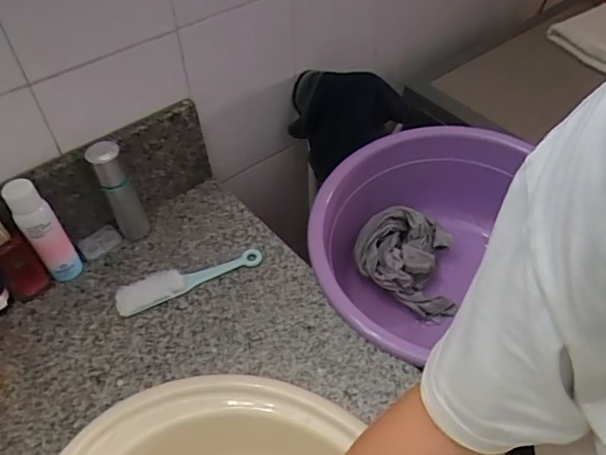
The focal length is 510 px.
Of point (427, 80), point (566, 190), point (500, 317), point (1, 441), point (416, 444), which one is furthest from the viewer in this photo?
point (427, 80)

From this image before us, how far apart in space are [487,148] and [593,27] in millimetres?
421

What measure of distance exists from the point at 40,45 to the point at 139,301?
0.345 metres

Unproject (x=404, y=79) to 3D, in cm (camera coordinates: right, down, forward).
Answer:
(21.4, -31.3, 106.9)

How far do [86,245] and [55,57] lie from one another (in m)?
0.269

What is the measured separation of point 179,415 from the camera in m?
0.591

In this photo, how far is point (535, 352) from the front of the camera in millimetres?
301

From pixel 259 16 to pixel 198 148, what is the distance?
22.2 cm

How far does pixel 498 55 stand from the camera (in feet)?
3.323

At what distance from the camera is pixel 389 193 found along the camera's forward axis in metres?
0.932

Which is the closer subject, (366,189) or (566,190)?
(566,190)

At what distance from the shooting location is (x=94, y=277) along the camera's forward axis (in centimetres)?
73.4

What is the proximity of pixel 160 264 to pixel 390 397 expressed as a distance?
37.1 centimetres

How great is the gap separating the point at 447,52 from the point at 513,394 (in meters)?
0.903

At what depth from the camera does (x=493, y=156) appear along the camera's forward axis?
34.42 inches

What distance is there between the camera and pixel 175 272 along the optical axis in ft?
2.329

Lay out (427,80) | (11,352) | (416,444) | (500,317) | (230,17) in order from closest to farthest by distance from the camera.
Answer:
(500,317)
(416,444)
(11,352)
(230,17)
(427,80)

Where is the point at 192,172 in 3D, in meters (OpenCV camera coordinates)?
(-0.178, -0.089, 0.818)

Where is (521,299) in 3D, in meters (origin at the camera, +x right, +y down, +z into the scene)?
(0.130, 0.043, 0.302)

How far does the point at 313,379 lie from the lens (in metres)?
0.627

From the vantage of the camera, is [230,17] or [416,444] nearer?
[416,444]

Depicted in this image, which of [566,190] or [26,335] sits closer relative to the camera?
[566,190]

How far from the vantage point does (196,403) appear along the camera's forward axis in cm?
59.9
